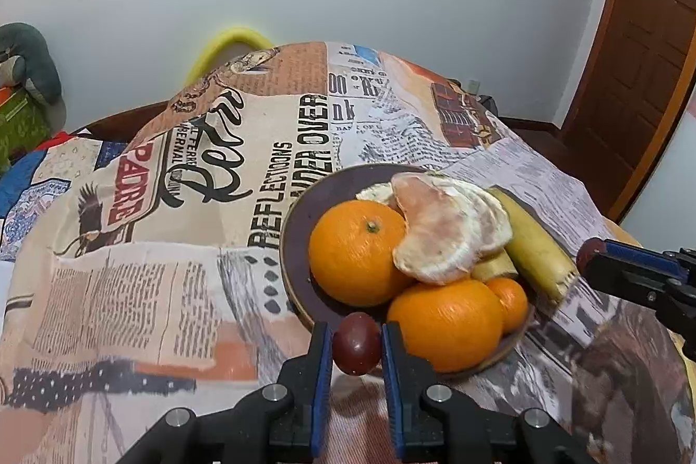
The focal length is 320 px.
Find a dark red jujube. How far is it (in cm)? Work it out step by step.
Position in the image: (356, 342)
Edge pixels: (356, 312), (356, 376)
Size in pixels = 376 - 312 = 64 px
Real size ≈ 2.5 cm
Distance from the camera = focal length * real size / size in pixels = 320 * 2.5 / 64 = 12.5 cm
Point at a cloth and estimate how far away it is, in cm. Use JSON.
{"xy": [148, 279], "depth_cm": 18.5}
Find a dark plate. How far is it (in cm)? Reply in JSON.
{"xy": [301, 226], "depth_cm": 22.7}
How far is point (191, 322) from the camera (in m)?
0.177
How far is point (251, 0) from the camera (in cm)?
95.5
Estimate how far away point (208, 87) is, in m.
0.476
